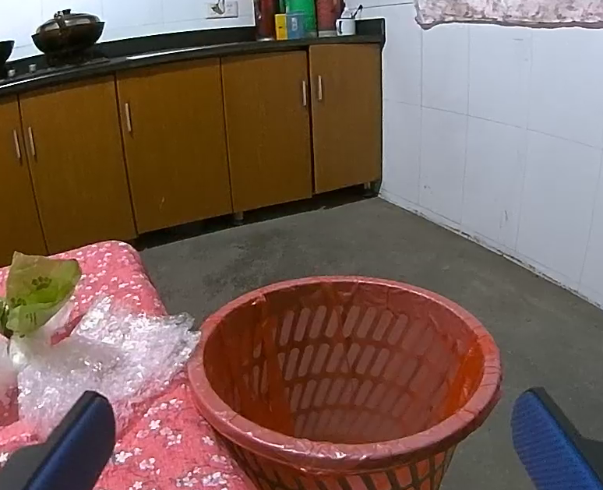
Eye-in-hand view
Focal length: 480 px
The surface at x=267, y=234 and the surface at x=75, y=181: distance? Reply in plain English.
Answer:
The segment joining the surface at x=267, y=234 and the surface at x=75, y=181 has a length of 0.80 m.
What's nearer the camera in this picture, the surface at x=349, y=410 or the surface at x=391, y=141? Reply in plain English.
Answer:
For the surface at x=349, y=410 versus the surface at x=391, y=141, closer to the camera is the surface at x=349, y=410.
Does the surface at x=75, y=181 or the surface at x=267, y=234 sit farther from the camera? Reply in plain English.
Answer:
Between the surface at x=75, y=181 and the surface at x=267, y=234, the object deeper in the scene is the surface at x=267, y=234.
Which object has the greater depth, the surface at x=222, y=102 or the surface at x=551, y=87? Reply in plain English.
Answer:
Of the surface at x=222, y=102 and the surface at x=551, y=87, the camera is farther from the surface at x=222, y=102.
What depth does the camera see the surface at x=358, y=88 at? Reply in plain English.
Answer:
The surface at x=358, y=88 sits 2.05 m from the camera.
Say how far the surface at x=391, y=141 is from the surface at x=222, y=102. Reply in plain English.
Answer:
In the real scene, the surface at x=391, y=141 and the surface at x=222, y=102 are separated by 0.80 m, point to point.
